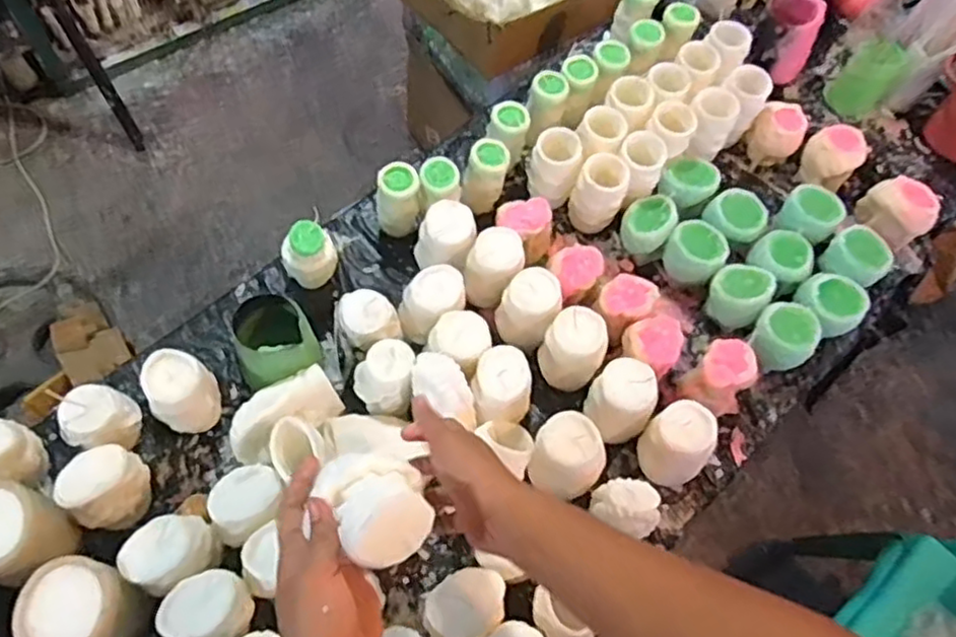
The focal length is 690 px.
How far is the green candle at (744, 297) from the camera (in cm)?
85.4
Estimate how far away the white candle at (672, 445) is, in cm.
72.4
